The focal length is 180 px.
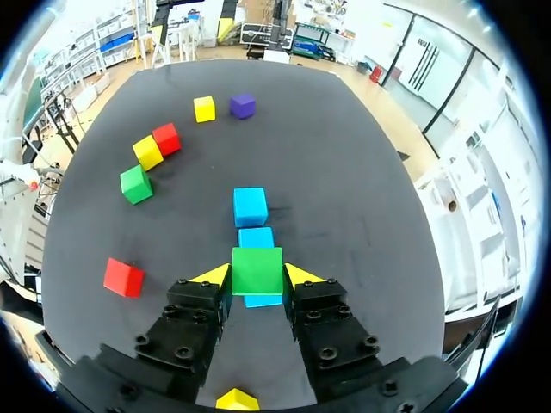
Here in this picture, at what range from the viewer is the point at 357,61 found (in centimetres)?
303.6

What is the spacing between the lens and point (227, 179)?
0.215 m

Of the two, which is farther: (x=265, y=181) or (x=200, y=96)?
(x=200, y=96)

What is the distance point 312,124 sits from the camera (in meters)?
0.292

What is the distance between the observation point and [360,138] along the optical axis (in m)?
0.297

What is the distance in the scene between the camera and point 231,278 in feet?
0.309

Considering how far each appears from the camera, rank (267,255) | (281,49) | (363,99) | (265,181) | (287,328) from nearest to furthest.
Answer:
(267,255), (287,328), (265,181), (281,49), (363,99)

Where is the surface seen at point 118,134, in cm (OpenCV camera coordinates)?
(-26.1, -11.9, 23.2)

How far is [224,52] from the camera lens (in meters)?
2.351

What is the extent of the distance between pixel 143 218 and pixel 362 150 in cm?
34.8

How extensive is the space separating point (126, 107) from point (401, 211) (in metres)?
0.564

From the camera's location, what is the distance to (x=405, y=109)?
2.470m

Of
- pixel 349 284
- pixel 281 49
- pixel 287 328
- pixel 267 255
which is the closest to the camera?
pixel 267 255

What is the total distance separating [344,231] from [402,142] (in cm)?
242.6

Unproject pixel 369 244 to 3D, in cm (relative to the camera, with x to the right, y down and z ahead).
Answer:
(13.3, 5.6, 19.7)

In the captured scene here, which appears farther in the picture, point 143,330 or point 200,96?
point 200,96

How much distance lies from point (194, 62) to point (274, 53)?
1.949m

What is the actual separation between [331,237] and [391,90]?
4.653 meters

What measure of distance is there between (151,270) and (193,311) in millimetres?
126

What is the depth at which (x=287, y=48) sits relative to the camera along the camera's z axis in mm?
2464

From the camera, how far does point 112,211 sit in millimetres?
171

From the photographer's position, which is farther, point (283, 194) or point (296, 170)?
point (296, 170)

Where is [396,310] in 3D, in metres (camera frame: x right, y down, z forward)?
(0.171, 0.142, 0.156)
